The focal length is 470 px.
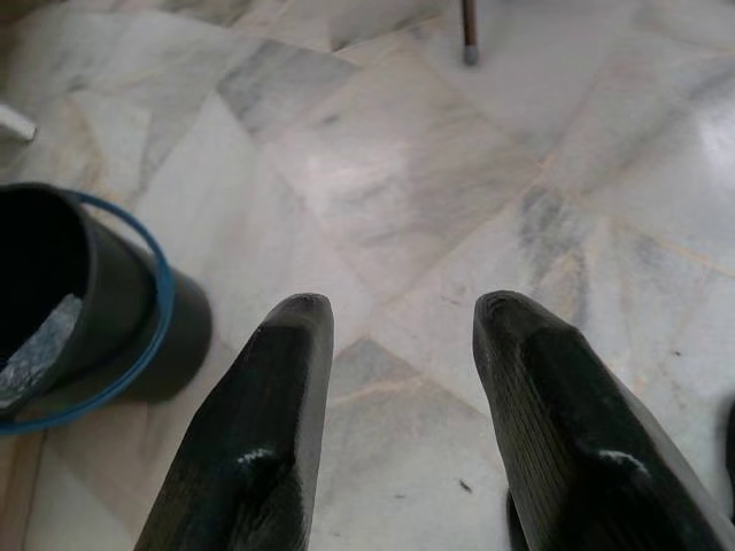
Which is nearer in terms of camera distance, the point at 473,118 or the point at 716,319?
the point at 716,319

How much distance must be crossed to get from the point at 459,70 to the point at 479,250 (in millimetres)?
351

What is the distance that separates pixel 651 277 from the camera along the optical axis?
0.61 m

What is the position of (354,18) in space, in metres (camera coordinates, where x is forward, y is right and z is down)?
(0.880, -0.032, -0.489)

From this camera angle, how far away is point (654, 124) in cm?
68.5

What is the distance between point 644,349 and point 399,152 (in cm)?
46.7

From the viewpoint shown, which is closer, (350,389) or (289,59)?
(350,389)

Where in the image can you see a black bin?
(82, 297)

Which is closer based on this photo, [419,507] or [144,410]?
[419,507]

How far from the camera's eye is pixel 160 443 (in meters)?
0.78

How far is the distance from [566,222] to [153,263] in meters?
0.58

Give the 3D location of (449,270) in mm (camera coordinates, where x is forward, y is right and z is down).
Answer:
(679, 114, -8)

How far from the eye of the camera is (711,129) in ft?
2.17

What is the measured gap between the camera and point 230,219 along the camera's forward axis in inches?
32.03

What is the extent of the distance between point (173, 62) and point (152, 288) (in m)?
0.58

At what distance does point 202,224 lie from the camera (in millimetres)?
824

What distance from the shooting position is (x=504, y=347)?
0.08 metres

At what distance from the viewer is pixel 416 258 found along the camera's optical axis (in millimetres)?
699
